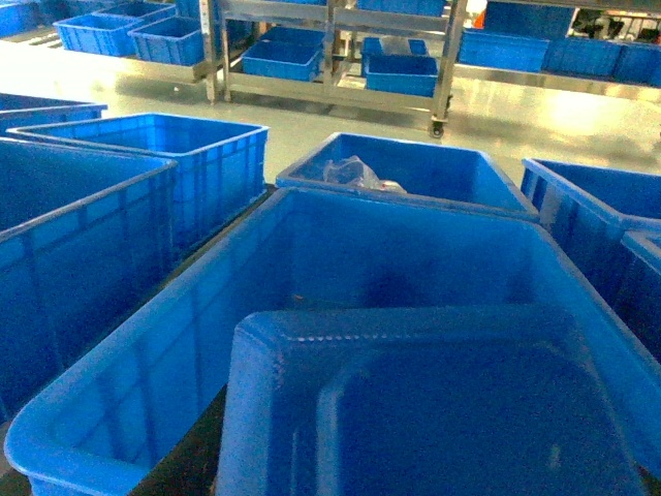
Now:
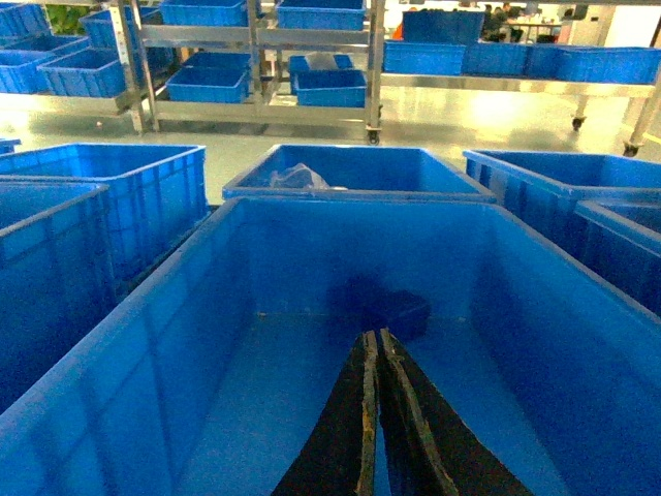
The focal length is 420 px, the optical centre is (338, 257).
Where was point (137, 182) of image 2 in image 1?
[202, 159]
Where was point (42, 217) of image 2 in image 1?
[118, 189]
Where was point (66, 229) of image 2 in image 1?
[137, 200]
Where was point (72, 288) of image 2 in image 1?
[136, 252]
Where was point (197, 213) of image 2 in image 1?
[254, 190]
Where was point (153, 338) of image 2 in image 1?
[197, 313]
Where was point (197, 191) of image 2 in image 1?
[256, 170]
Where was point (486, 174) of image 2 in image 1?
[542, 187]
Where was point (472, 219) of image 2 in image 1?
[511, 236]
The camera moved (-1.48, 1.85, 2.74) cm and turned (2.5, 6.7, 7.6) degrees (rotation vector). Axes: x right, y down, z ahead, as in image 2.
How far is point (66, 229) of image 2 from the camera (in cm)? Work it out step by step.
Match in image 1: (137, 200)
Lens distortion: small
With the camera's turn undone = (137, 200) rotated by (-2.5, -6.7, -7.6) degrees = (69, 247)
Disparity in y = 247 − 229 = 18 px
Pixels from centre = 247 − 257 = -10 px
Depth = (focal length × move down − pixels from centre × move ahead) / disparity = (420 × 1.85 − (-10) × 2.74) / 18 = (777 − (-27.4)) / 18 = 804.4 / 18 = 44.7 cm
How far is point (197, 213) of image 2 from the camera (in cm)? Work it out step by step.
Match in image 1: (254, 190)
Lens distortion: small
With the camera's turn undone = (254, 190) rotated by (-2.5, -6.7, -7.6) degrees = (195, 222)
Disparity in y = 222 − 213 = 9 px, too small to triangulate
Depth by eye ≈ 91.6 cm
